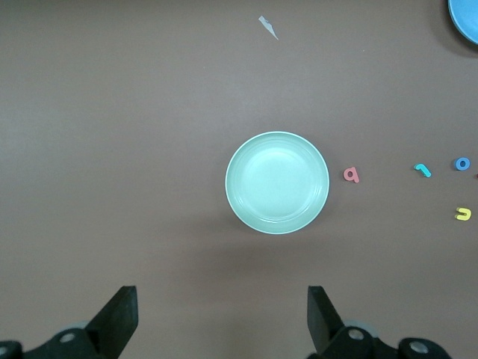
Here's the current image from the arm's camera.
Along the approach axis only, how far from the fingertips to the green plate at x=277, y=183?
About 40.7 centimeters
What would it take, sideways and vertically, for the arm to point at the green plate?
Right 8.0 centimeters / up 2.5 centimeters
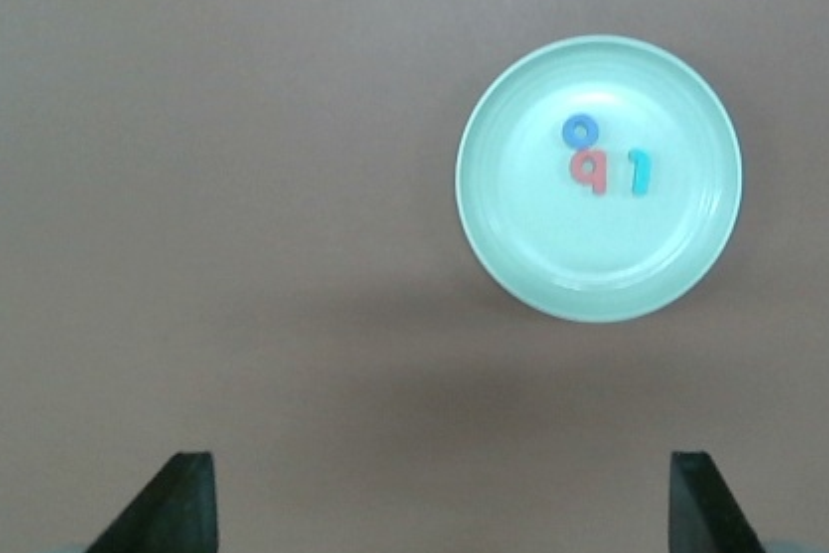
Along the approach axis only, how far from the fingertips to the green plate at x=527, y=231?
About 38.7 centimeters
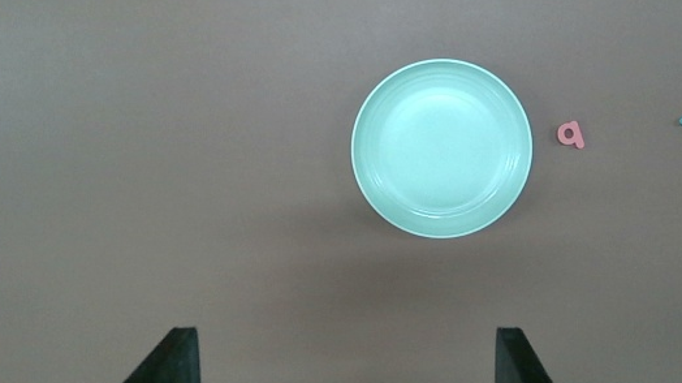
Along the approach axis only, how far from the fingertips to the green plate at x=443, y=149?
About 40.7 centimeters
